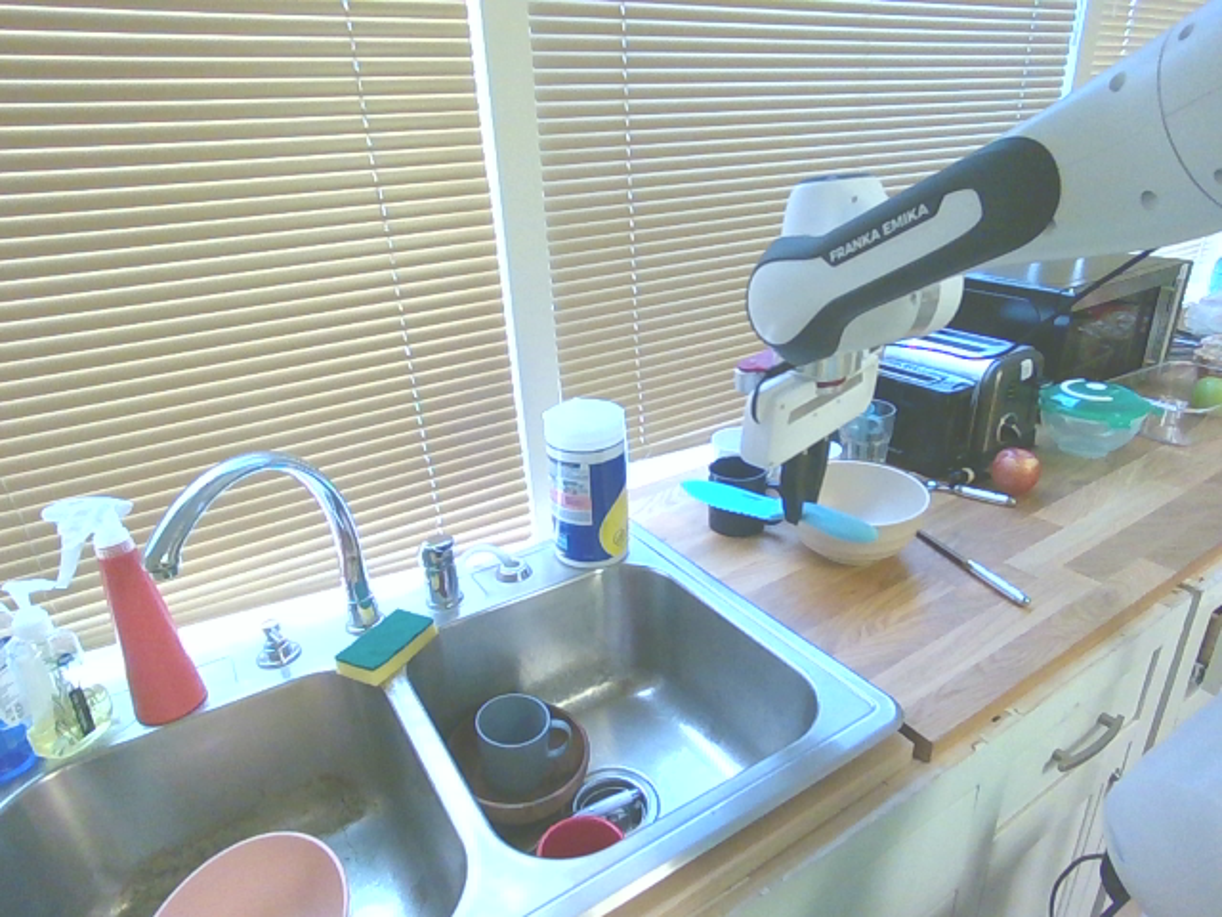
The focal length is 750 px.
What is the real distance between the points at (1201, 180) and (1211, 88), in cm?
4.3
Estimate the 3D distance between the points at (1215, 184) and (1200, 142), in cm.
2.4
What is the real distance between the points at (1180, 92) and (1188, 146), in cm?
2.5
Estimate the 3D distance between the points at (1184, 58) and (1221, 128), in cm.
3.9
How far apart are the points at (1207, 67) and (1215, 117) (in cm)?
2.3
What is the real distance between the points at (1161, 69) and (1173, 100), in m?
0.018
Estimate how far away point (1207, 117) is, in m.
0.353
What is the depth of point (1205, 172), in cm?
36.6
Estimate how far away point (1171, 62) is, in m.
0.364
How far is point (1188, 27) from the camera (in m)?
0.362
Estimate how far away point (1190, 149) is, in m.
0.364
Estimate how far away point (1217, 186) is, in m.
0.369
